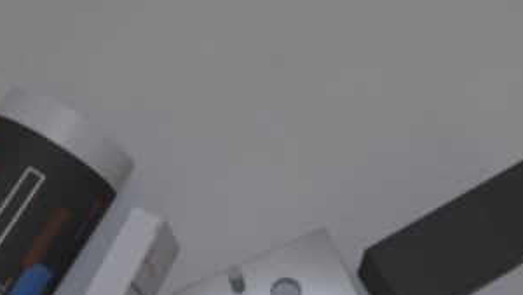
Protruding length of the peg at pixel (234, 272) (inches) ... 1.1
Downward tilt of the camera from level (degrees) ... 67
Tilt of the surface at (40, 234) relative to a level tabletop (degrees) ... 49
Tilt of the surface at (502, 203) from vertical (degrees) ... 90
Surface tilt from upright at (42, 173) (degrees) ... 64
